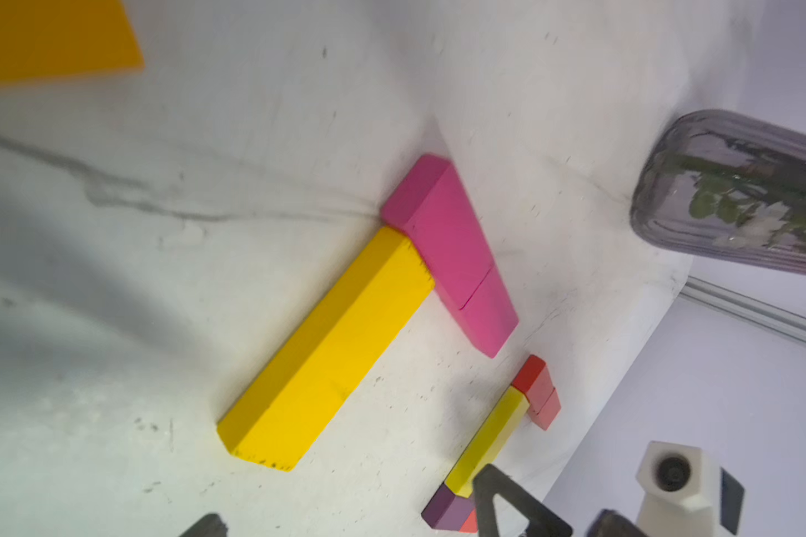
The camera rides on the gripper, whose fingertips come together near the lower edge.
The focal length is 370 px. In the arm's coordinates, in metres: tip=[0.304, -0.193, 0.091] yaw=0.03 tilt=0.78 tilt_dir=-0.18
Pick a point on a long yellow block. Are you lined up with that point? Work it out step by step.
Long yellow block: pixel (325, 348)
Spot straight below the gripper: (298, 402)
Gap right in the picture ≈ 0.013 m
Gap up in the picture ≈ 0.016 m
Picture right, in the arm's axes = (cos(yaw), sin(yaw)) = (cos(0.03), sin(0.03)) = (1.000, 0.030)
Picture up, in the arm's axes = (-sin(yaw), cos(yaw)) = (-0.030, 1.000)
Move = gap right × picture right + gap up × picture up = 0.013 × (1.000, 0.030) + 0.016 × (-0.030, 1.000) = (0.013, 0.016) m
Goal = tip + move = (0.304, -0.193) + (0.013, 0.016) = (0.317, -0.177) m
Distance to move = √(0.013² + 0.016²) = 0.021 m
Lined up (within 0.02 m)? 0.021 ≥ 0.02, so no
